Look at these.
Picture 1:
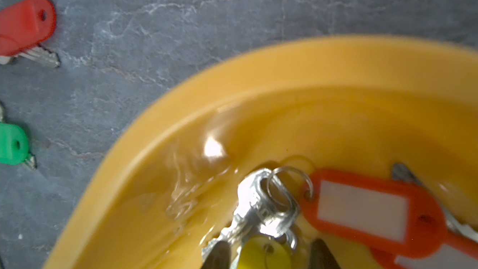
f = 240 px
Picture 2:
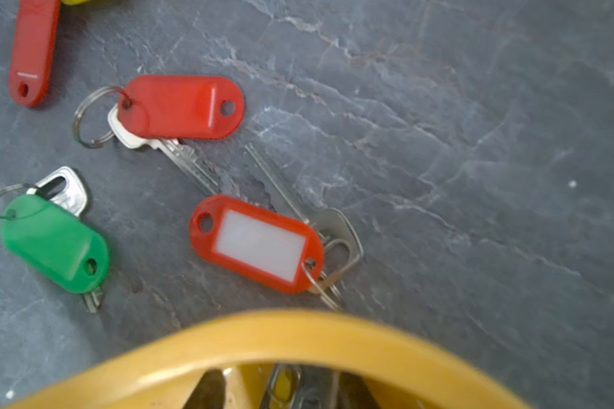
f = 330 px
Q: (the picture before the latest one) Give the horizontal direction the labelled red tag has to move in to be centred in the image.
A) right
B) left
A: A) right
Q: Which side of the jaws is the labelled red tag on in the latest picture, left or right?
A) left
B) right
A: A) left
